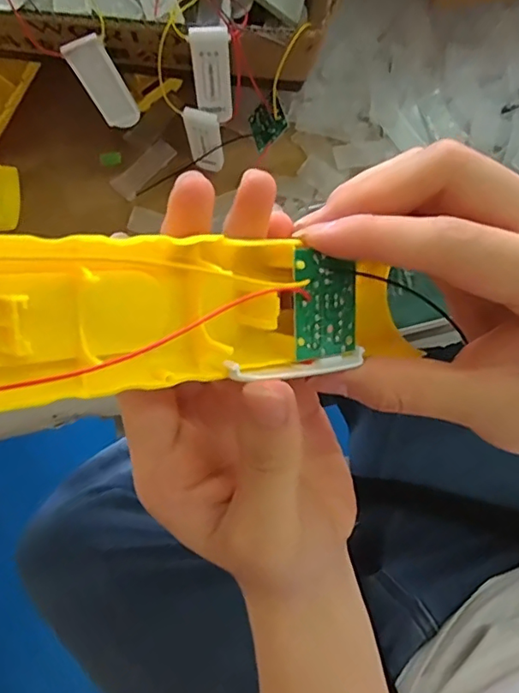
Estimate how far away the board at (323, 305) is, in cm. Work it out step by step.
Opposite edges: (309, 248), (311, 360)
Actual size ≈ 3.6 cm
Apparent size = √((311 - 309)² + (360 - 248)²) = 112 px
Focal length ≈ 530 px
Depth = focal length × actual size / apparent size = 530 × 3.6 / 112 = 17.0 cm
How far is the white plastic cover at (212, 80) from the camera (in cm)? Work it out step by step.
Opposite edges: (215, 26), (220, 123)
Actual size ≈ 5.3 cm
Apparent size = √((220 - 215)² + (123 - 26)²) = 97 px
Depth = focal length × actual size / apparent size = 530 × 5.3 / 97 = 29.0 cm
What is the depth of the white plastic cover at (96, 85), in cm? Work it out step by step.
Opposite edges: (77, 38), (124, 129)
Actual size ≈ 5.7 cm
Apparent size = √((124 - 77)² + (129 - 38)²) = 102 px
Depth = focal length × actual size / apparent size = 530 × 5.7 / 102 = 29.6 cm
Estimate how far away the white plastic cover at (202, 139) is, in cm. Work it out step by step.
Opposite edges: (197, 109), (213, 172)
Actual size ≈ 4.1 cm
Apparent size = √((213 - 197)² + (172 - 109)²) = 65 px
Depth = focal length × actual size / apparent size = 530 × 4.1 / 65 = 33.4 cm
